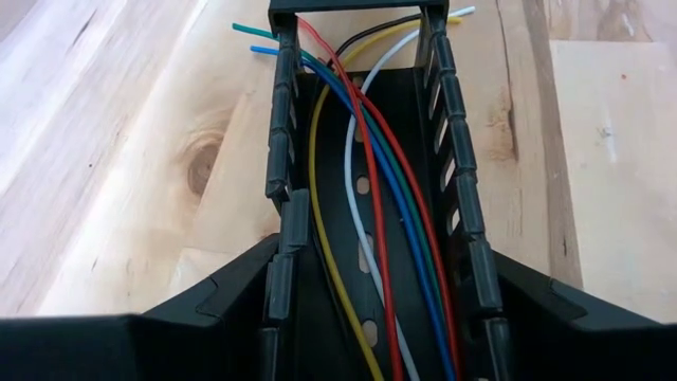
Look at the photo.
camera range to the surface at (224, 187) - 5.1 inches
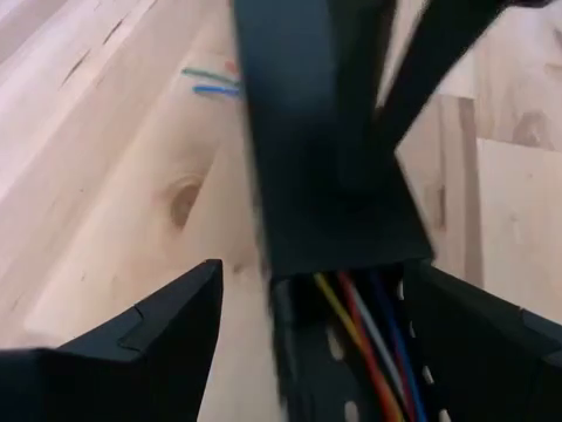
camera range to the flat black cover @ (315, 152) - 5.0 inches
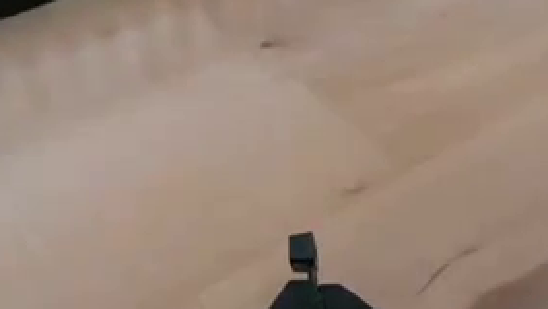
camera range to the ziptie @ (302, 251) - 4.9 inches
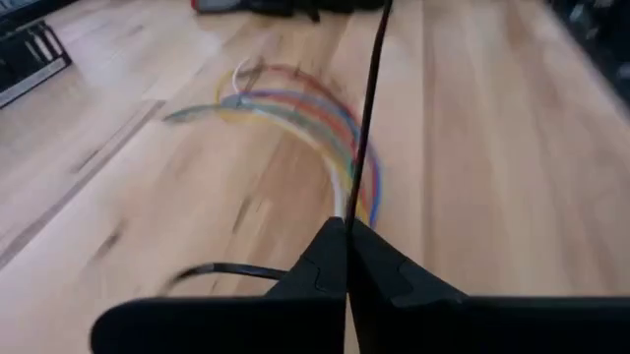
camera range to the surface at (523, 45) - 12.4 inches
